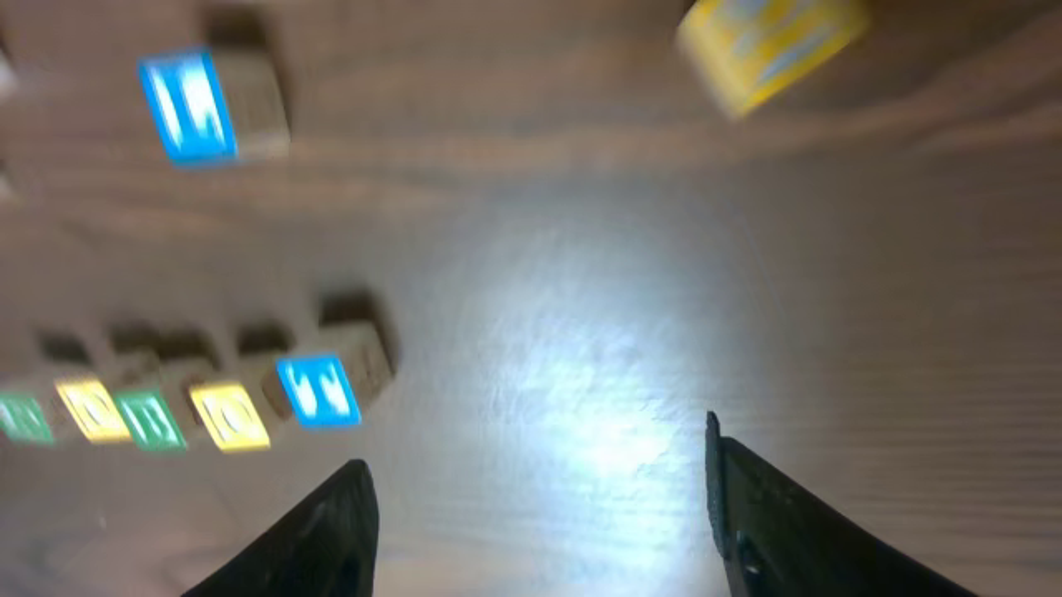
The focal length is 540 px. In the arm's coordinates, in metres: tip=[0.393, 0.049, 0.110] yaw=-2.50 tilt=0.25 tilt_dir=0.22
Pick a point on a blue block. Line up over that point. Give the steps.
Blue block: pixel (316, 382)
Spot straight below the gripper: (597, 292)
Gap right in the picture ~ -0.103 m
Gap up in the picture ~ -0.036 m
Picture right, in the arm's axes = (cos(yaw), sin(yaw)) = (cos(-2.50), sin(-2.50)) = (-0.801, -0.598)
Picture up, in the arm's axes = (-sin(yaw), cos(yaw)) = (0.598, -0.801)
Move = gap right * picture right + gap up * picture up = -0.103 * (-0.801, -0.598) + (-0.036) * (0.598, -0.801) = (0.061, 0.090) m
New position = tip + move = (0.393, 0.049) + (0.061, 0.090) = (0.454, 0.139) m
Distance to move = sqrt(0.061**2 + 0.090**2) = 0.109 m
Lined up before moving (within 0.02 m)? 0.109 >= 0.02, so no
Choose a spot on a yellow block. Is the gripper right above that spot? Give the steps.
Yellow block: pixel (223, 403)
Spot straight below the gripper: (597, 292)
Gap right in the picture ~ -0.151 m
Gap up in the picture ~ -0.053 m
Picture right, in the arm's axes = (cos(yaw), sin(yaw)) = (cos(-2.50), sin(-2.50)) = (-0.801, -0.598)
Picture up, in the arm's axes = (-sin(yaw), cos(yaw)) = (0.598, -0.801)
Move = gap right * picture right + gap up * picture up = -0.151 * (-0.801, -0.598) + (-0.053) * (0.598, -0.801) = (0.089, 0.133) m
New position = tip + move = (0.393, 0.049) + (0.089, 0.133) = (0.482, 0.182) m
Distance to move = sqrt(0.089**2 + 0.133**2) = 0.160 m
Lined up (within 0.02 m)? 0.160 >= 0.02, so no
